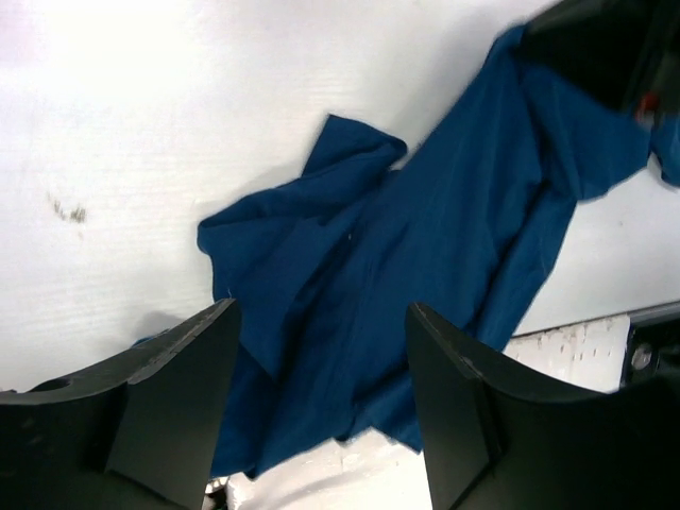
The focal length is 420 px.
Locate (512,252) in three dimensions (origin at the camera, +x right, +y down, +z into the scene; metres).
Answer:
(0.130, -0.007, 0.305)

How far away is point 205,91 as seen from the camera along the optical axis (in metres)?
0.241

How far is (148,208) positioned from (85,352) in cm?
9.9

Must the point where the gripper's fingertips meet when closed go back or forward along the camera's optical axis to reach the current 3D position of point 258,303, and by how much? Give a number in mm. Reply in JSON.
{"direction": "forward", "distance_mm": 105}

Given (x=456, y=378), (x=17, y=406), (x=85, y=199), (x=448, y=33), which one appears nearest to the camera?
(x=17, y=406)

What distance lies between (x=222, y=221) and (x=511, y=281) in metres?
0.215

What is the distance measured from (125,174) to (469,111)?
215 mm

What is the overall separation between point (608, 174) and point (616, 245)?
0.104 metres

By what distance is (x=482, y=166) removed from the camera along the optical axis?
279mm

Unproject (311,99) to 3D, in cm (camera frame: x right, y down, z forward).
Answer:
(-1.5, -10.3, 26.2)

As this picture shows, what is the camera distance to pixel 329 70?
0.261 meters

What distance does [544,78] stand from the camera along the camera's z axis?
0.264 meters

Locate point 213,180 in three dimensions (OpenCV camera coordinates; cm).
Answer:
(-7.6, -5.0, 25.6)

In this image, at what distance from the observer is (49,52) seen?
0.698 feet

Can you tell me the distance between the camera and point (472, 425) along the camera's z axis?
3.06 inches

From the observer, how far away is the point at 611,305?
40.8 cm

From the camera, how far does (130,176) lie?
24.0 cm

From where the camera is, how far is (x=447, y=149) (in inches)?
10.57

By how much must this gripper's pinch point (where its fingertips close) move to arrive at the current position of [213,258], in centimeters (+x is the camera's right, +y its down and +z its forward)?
(-7.0, -1.9, 10.4)

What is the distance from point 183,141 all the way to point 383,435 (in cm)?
27.6

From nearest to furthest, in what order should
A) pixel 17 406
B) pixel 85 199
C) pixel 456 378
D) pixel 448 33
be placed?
pixel 17 406
pixel 456 378
pixel 85 199
pixel 448 33

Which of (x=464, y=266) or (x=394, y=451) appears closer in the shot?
(x=464, y=266)

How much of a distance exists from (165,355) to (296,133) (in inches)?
7.90

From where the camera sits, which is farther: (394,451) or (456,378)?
(394,451)

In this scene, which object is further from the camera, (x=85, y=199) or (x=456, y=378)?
(x=85, y=199)

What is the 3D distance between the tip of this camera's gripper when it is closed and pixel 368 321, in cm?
12.1

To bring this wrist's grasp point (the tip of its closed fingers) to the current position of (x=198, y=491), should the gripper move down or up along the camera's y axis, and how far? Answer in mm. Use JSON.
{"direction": "down", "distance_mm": 44}
